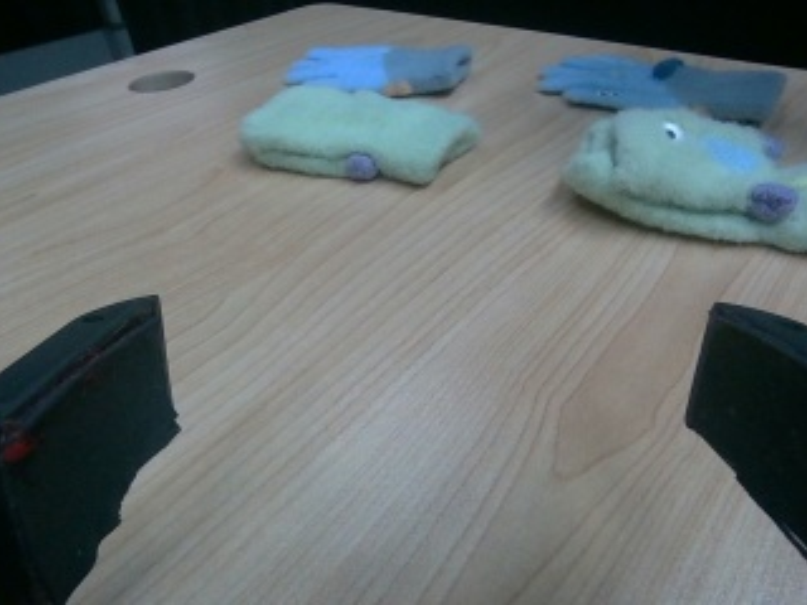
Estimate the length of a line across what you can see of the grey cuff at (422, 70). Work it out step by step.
Real size ≈ 5.3 cm
Edges: (387, 73), (467, 67)
Size in the image = √((467 - 387)² + (73 - 67)²) = 80 px
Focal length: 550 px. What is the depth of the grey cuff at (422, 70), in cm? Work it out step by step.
Distance from the camera = focal length · real size / size in the image = 550 · 5.3 / 80 = 36.4 cm
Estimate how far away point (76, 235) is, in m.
0.246
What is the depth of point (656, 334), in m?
0.178
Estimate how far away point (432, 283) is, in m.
0.205
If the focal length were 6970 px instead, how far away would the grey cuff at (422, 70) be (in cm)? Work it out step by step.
Distance from the camera = focal length · real size / size in the image = 6970 · 5.3 / 80 = 461.8 cm
